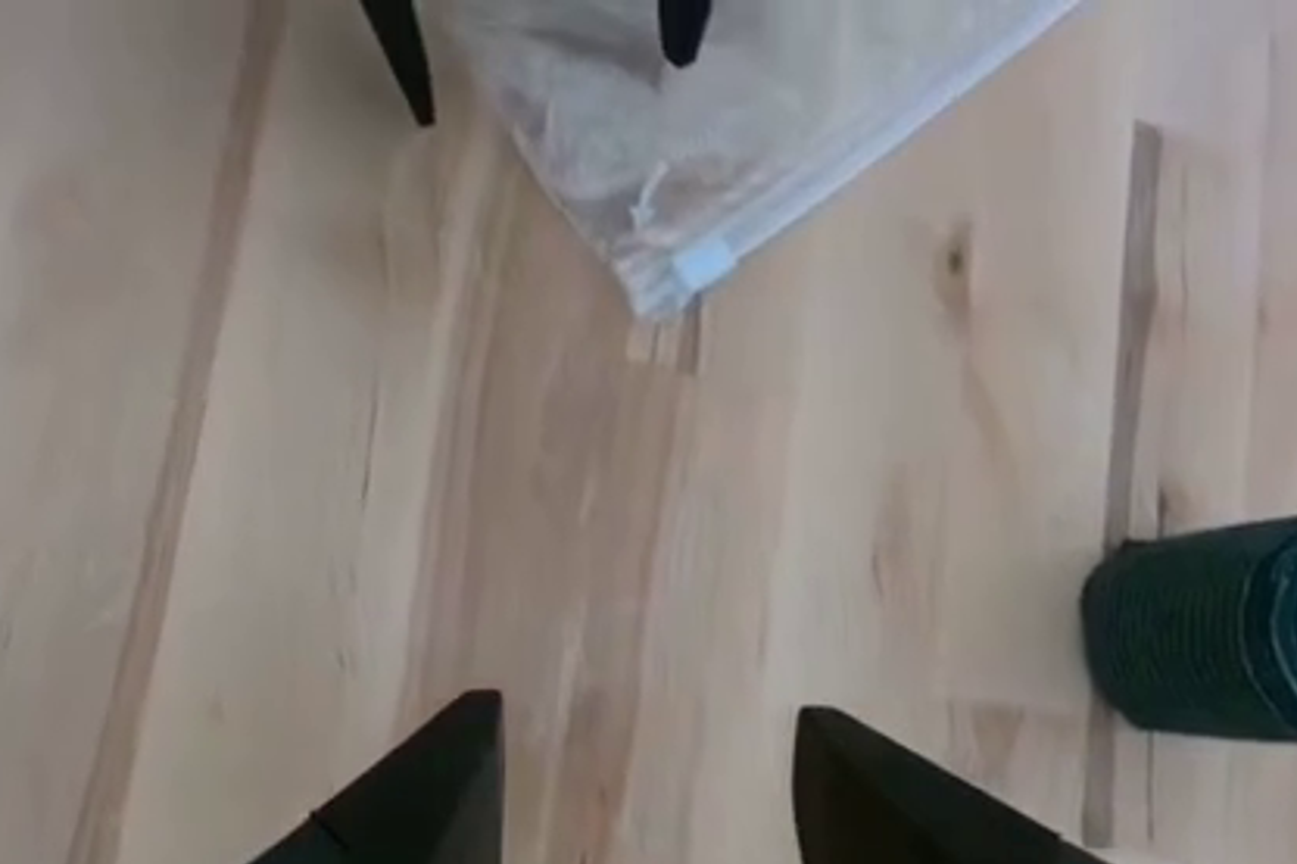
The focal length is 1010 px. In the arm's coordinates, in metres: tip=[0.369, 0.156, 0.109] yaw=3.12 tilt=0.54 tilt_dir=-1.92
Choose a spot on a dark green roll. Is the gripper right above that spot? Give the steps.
Dark green roll: pixel (1261, 619)
Going straight down, the gripper lands at: (513, 730)
Offset right in the picture ≈ 0.152 m
Offset up in the picture ≈ 0.024 m
Picture right, in the arm's axes = (cos(yaw), sin(yaw)) = (cos(3.12), sin(3.12)) = (-1.000, 0.022)
Picture up, in the arm's axes = (-sin(yaw), cos(yaw)) = (-0.022, -1.000)
Move = offset right × picture right + offset up × picture up = 0.152 × (-1.000, 0.022) + 0.024 × (-0.022, -1.000) = (-0.153, -0.021) m
New position = tip + move = (0.369, 0.156) + (-0.153, -0.021) = (0.216, 0.135) m
Length of the move = √((-0.153)² + (-0.021)²) = 0.154 m
Lined up (within 0.02 m)? 0.154 ≥ 0.02, so no
